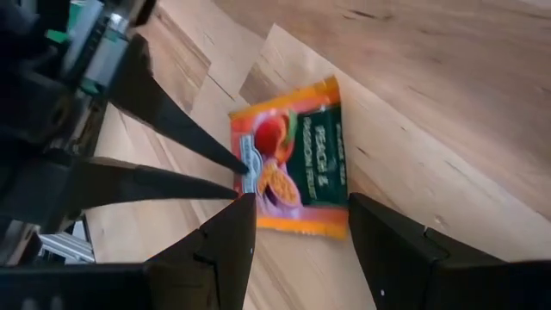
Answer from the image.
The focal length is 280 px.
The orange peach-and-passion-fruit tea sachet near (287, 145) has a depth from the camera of 0.131 metres.
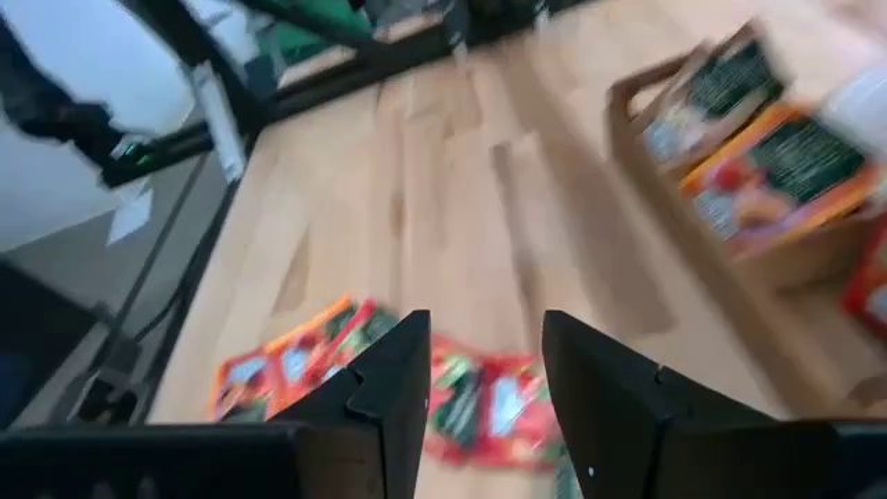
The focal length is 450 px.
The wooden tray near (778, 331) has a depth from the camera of 0.194 metres.
